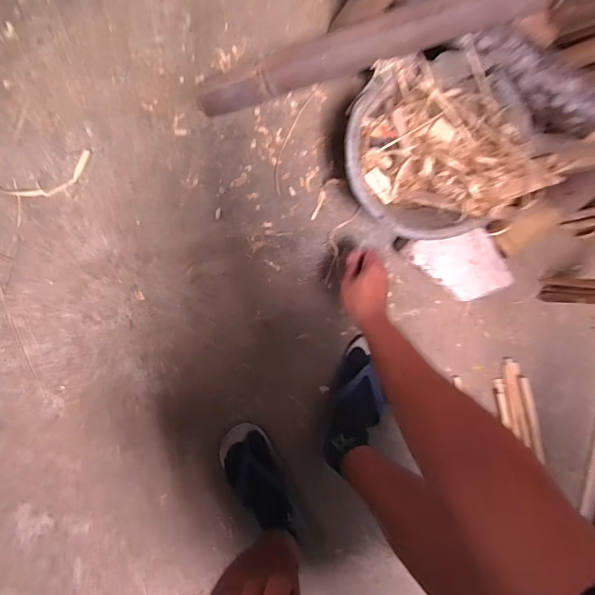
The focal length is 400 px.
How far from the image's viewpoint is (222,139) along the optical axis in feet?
2.36

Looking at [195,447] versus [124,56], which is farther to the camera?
[195,447]

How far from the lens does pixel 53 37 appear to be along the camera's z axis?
0.64 meters

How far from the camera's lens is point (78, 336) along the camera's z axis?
77.6 centimetres

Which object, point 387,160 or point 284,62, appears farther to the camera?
point 387,160

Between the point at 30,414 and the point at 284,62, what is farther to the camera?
the point at 30,414

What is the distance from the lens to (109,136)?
0.68m

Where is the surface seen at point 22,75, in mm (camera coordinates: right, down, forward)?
(-501, -404, 648)

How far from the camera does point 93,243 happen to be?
72.9 centimetres

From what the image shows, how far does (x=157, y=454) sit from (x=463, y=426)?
0.63 meters

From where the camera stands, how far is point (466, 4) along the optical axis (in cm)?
50.3

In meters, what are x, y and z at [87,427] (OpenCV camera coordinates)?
(-0.431, 0.264, 0.792)

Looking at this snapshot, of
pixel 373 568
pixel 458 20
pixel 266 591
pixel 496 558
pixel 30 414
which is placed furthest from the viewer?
pixel 373 568

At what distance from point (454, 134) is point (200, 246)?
1.515 ft

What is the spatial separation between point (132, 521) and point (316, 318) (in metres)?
0.59

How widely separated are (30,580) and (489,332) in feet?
3.64

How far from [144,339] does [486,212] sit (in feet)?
2.04

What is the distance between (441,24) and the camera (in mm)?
526

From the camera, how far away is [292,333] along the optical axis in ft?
2.74

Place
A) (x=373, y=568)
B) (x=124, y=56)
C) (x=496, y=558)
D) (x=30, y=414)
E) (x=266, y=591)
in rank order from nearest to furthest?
(x=496, y=558)
(x=266, y=591)
(x=124, y=56)
(x=30, y=414)
(x=373, y=568)

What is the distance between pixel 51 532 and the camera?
0.84 meters

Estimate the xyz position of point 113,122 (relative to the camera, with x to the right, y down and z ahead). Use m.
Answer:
(-0.336, -0.319, 0.676)

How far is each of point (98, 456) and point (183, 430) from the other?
0.19 m
